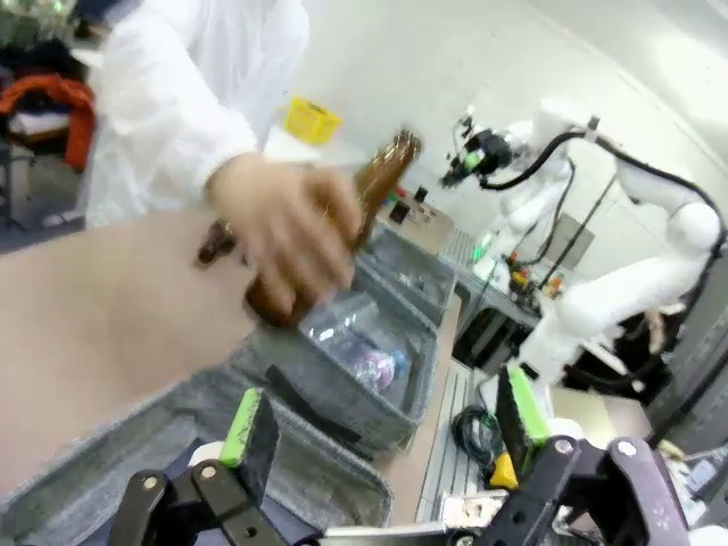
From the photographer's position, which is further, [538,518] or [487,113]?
[487,113]

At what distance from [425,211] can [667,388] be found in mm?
2399

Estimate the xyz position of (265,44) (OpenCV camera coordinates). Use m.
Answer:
(-0.209, -0.488, 0.747)

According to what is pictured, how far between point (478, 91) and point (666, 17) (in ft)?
5.221

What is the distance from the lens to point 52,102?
1389 millimetres

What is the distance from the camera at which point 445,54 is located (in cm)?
286.6

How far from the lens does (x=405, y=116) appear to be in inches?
122.89

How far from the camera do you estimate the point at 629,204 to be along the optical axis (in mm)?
2742

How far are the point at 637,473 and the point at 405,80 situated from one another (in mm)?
3383

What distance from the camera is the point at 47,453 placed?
0.846ft

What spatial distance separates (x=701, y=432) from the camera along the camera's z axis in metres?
2.038

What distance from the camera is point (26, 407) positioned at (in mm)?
275

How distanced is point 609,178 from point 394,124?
1747mm

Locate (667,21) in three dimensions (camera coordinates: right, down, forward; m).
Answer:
(1.736, -1.487, 1.554)

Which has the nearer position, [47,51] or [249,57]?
[249,57]

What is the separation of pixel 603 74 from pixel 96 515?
351.2 cm

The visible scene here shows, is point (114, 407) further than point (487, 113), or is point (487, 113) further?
point (487, 113)

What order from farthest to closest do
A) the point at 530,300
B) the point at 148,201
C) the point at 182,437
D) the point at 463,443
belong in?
the point at 530,300
the point at 463,443
the point at 148,201
the point at 182,437

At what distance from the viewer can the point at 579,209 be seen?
2.832m

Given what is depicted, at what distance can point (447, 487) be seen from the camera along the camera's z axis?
691 millimetres

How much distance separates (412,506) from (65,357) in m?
0.427

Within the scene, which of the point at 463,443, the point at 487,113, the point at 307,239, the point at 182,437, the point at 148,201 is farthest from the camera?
the point at 487,113

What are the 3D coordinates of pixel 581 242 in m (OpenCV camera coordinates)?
(1.500, -0.252, 2.593)
